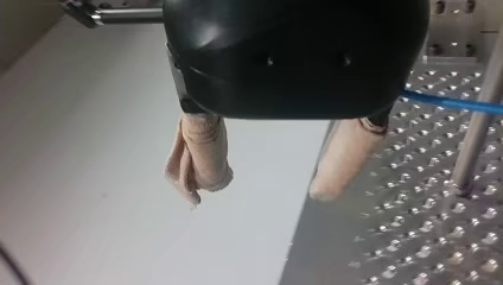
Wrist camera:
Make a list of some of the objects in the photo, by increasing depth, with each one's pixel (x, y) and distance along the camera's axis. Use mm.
- metal rod: [491, 92]; 203 mm
- perforated metal plate: [401, 221]; 273 mm
- metal bracket: [454, 36]; 379 mm
- metal rod: [129, 16]; 675 mm

